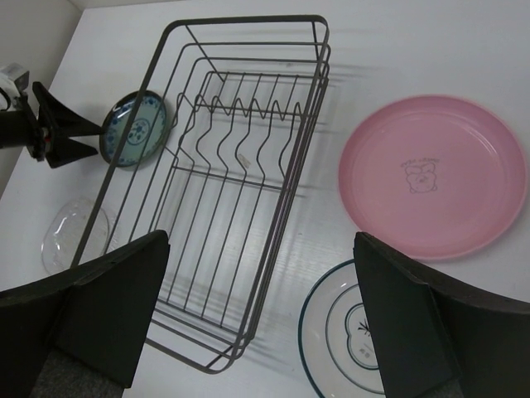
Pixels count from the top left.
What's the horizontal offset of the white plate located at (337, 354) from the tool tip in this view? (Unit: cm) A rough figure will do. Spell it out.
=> eight centimetres to the right
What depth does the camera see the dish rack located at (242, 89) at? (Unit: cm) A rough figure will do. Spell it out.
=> fifty-three centimetres
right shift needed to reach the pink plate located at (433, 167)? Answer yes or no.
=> yes
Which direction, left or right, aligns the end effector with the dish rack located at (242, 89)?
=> left
